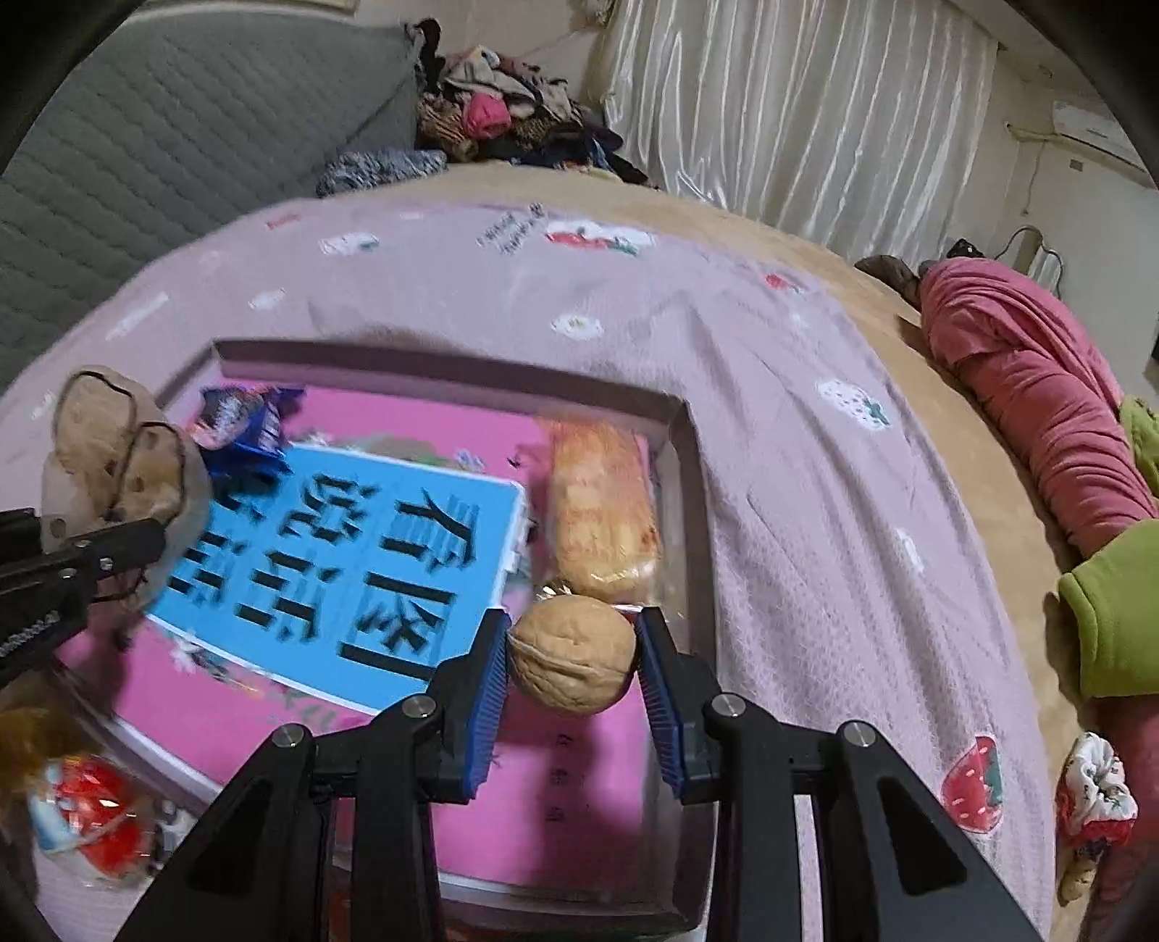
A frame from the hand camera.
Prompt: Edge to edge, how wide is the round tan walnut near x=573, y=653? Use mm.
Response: Approximately 33 mm.

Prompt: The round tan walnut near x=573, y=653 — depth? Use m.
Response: Depth: 0.104 m.

